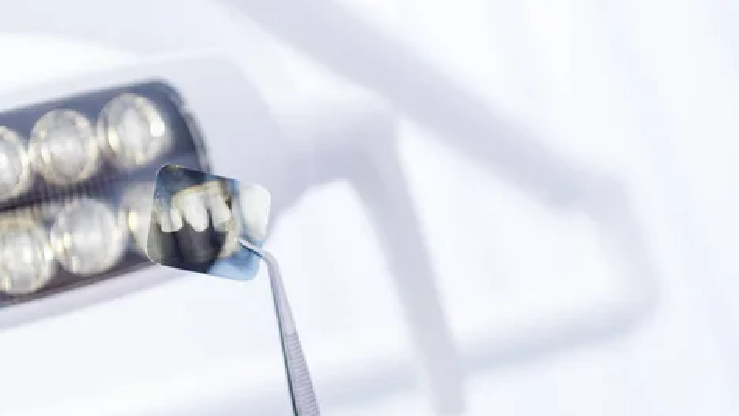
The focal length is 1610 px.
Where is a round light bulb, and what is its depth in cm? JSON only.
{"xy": [89, 237], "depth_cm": 91.7}
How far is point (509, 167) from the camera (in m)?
1.092
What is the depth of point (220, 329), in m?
1.281
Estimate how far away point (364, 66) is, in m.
1.044
